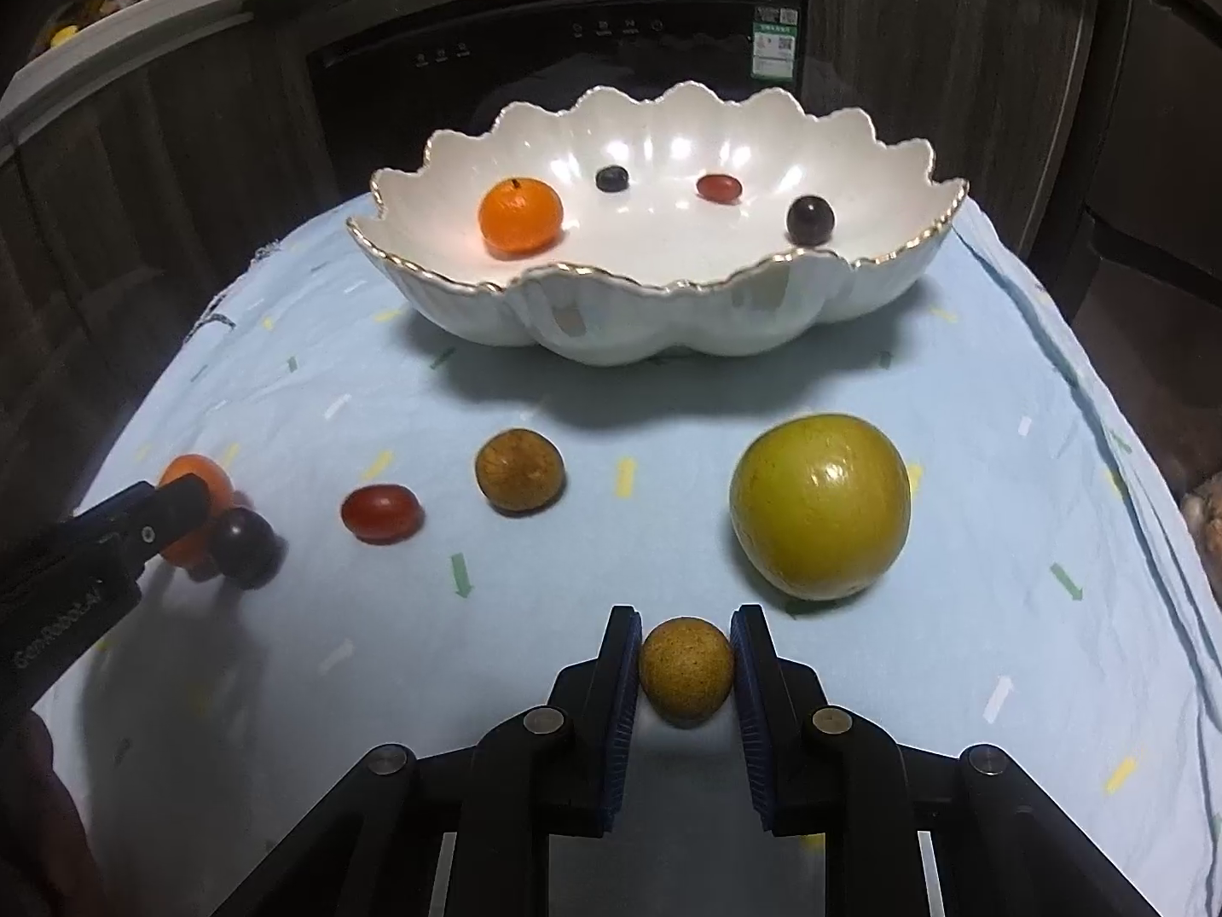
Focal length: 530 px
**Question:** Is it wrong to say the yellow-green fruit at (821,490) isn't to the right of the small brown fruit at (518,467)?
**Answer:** yes

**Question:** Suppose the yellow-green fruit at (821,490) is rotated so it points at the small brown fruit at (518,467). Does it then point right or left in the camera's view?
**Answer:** left

